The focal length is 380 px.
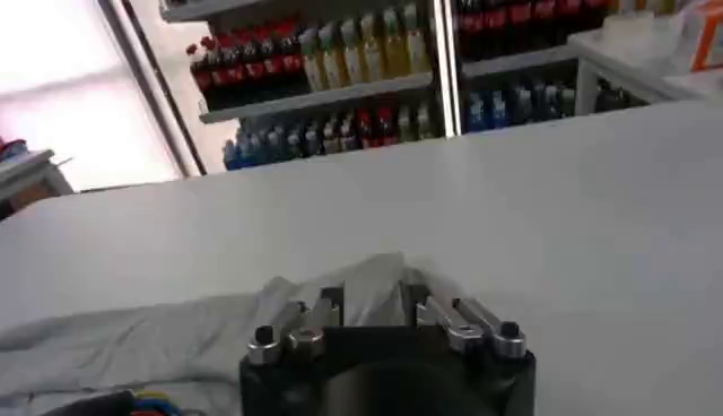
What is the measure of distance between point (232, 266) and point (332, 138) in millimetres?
1055

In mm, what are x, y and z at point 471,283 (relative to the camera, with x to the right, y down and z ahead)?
(91, 58, 322)

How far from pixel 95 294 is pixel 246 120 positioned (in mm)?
1456

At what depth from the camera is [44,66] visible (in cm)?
209.2

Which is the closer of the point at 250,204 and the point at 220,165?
the point at 250,204

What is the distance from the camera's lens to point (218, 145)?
2198mm

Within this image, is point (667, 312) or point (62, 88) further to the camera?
point (62, 88)

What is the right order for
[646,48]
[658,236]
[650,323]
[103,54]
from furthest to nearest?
[103,54] > [646,48] > [658,236] > [650,323]

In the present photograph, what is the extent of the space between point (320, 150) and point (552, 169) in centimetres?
110.1

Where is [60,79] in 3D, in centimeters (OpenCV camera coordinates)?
(-175.5, -77.8, 212.6)

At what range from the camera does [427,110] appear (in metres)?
1.384

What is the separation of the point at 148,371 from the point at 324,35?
1205 mm

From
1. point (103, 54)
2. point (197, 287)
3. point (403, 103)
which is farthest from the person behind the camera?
point (103, 54)

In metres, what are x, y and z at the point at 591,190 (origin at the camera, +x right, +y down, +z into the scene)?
(0.242, -0.027, 0.399)

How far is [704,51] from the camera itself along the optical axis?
610 millimetres

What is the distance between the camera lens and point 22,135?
2.354 m

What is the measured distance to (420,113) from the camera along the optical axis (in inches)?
54.41

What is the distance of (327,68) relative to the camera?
4.233 ft

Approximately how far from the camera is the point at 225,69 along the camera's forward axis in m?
1.342

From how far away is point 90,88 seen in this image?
2134 millimetres

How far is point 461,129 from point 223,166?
1570 millimetres

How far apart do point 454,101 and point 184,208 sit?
2.927ft

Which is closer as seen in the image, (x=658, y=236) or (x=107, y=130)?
(x=658, y=236)
